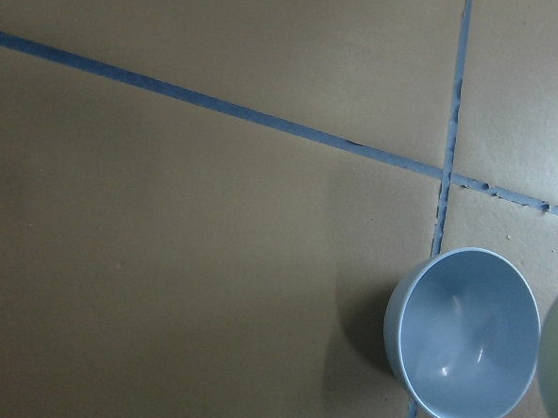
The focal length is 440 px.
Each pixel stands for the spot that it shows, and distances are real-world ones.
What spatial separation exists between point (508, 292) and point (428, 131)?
155 millimetres

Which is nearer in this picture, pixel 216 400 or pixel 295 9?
pixel 216 400

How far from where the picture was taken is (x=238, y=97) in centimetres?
34.7

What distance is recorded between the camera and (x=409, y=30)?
404 mm

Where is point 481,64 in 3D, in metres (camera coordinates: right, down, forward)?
(0.198, -0.142, 0.427)

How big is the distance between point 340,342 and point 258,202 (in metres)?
0.13

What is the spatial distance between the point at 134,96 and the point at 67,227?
10.4cm

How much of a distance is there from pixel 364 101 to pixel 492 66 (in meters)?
0.15

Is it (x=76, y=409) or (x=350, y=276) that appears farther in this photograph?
(x=350, y=276)

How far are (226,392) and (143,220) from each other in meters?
0.14

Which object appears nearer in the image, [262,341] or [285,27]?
[262,341]

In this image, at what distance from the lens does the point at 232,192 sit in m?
0.34

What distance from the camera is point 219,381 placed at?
1.059ft

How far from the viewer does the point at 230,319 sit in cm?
32.9

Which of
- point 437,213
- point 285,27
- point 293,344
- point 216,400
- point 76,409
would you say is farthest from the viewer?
point 437,213

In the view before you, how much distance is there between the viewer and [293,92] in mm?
362

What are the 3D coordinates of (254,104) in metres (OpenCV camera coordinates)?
(-0.020, -0.084, 0.351)

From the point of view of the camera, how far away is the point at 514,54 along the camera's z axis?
442 mm

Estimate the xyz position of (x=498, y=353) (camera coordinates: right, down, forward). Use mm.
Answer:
(186, 122, 367)

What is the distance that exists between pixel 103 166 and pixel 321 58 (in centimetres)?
19.8

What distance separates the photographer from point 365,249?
370 mm

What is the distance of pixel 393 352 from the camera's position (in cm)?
31.8

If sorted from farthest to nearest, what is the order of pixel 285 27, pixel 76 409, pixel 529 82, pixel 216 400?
pixel 529 82, pixel 285 27, pixel 216 400, pixel 76 409
